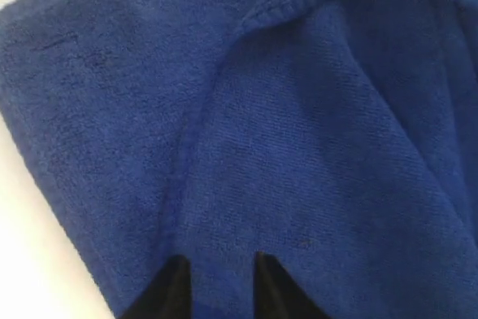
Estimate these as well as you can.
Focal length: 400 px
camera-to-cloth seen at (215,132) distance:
15 centimeters.
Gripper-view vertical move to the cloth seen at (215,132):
Up.
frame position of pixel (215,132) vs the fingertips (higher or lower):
Higher.
